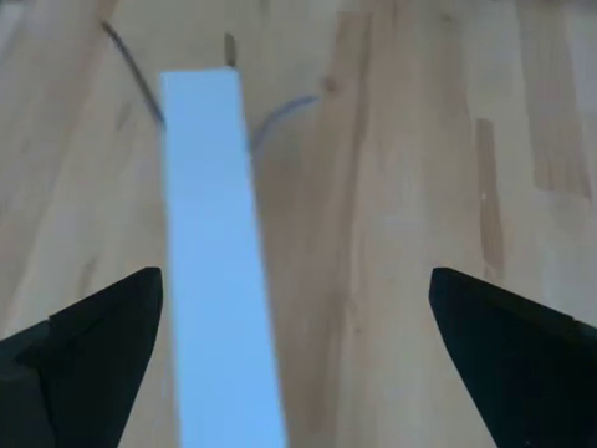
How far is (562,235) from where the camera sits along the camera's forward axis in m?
0.307

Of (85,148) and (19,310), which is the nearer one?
(19,310)

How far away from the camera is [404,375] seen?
26.0cm

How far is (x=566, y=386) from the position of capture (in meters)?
0.070

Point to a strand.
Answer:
(129, 60)

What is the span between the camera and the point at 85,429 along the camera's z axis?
2.63 inches

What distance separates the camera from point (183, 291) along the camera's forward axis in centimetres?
20.7

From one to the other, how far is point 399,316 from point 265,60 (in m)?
0.223

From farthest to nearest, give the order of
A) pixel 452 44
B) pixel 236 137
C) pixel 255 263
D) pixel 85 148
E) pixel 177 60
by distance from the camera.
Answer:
pixel 452 44 > pixel 177 60 > pixel 85 148 > pixel 236 137 > pixel 255 263

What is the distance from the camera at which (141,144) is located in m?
0.290

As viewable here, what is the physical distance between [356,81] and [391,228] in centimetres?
12.6

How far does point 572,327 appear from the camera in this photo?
7.7 centimetres

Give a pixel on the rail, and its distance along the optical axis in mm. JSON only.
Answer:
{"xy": [215, 237], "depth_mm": 219}

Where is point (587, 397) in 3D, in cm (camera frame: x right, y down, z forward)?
(4.5, 2.7, 6.6)

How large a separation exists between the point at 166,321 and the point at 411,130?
22.9cm

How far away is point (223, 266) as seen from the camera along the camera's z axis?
21.4 cm

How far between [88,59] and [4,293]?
0.627ft

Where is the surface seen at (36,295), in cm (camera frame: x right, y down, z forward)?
(-16.9, 4.6, 24.5)
